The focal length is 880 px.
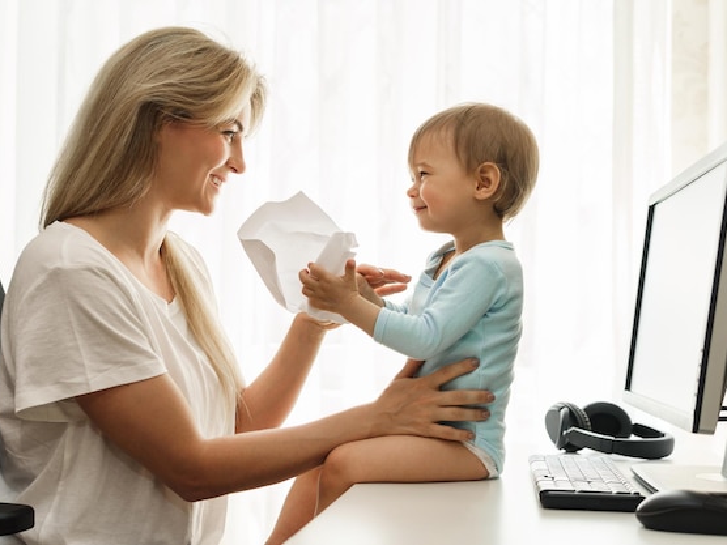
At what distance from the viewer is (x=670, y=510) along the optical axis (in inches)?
34.1

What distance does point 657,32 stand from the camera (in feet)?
7.20

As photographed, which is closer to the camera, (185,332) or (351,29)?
(185,332)

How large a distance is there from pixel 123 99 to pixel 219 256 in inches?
41.3

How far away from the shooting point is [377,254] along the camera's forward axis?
7.35ft

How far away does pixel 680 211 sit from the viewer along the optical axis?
1.23 meters

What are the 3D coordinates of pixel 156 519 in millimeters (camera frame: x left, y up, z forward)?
(286, -341, 1215)

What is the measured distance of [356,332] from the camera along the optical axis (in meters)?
2.23

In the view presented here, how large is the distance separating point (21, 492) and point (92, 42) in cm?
152

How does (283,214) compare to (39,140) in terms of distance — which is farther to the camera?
(39,140)

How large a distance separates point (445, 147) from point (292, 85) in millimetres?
1086

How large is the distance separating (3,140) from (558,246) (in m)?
1.52

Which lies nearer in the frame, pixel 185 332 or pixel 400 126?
pixel 185 332

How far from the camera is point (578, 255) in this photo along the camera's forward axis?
2.21 metres

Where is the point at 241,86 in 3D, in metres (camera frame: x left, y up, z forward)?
(0.19, 0.28, 1.34)

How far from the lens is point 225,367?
141 centimetres

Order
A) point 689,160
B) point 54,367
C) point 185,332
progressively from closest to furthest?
point 54,367, point 185,332, point 689,160

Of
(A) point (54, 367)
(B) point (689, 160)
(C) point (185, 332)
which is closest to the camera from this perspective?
(A) point (54, 367)

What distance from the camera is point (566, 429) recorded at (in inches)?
60.2

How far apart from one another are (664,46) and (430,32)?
582 mm

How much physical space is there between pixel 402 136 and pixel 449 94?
0.52 ft

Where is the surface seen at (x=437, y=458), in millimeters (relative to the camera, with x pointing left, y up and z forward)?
(-96, -241, 1150)

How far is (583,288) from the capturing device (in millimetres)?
2217
